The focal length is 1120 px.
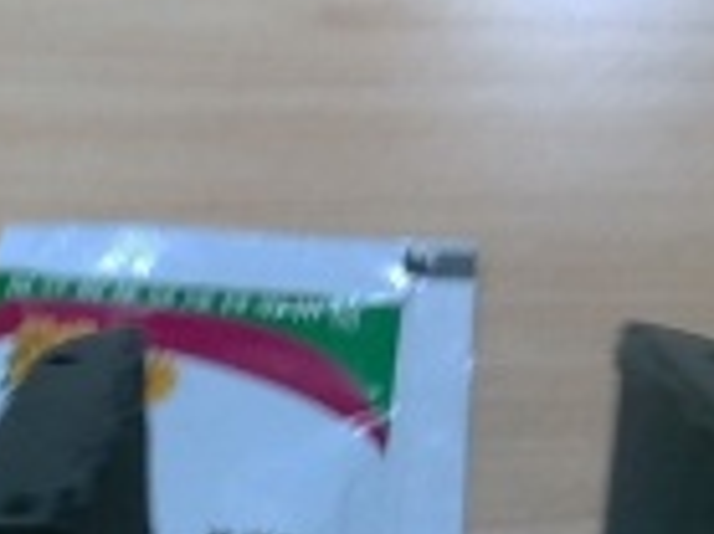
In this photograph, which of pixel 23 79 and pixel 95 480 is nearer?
pixel 95 480

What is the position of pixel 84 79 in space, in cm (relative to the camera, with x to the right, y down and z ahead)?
(-4.9, -3.3, 19.9)

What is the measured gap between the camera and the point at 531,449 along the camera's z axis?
0.471ft

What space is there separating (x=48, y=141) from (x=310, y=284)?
0.06 meters

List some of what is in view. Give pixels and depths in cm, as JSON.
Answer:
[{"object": "silver packet", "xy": [264, 526], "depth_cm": 13.2}]

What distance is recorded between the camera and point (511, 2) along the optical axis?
205 mm

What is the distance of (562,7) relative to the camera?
20.4 cm

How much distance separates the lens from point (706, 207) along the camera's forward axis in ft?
0.56

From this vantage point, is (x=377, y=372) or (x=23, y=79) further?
(x=23, y=79)

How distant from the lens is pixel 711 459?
8.2cm

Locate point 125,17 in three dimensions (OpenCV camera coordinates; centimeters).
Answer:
(-4.4, -4.6, 21.0)

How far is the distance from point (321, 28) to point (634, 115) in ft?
0.19

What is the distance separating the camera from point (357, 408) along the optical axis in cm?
14.6

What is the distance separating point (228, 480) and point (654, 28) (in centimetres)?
11.3

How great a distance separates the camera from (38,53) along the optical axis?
0.20 metres

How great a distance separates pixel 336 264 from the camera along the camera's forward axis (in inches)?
6.42

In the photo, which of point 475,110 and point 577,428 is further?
point 475,110

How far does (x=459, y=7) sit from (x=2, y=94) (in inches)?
3.27
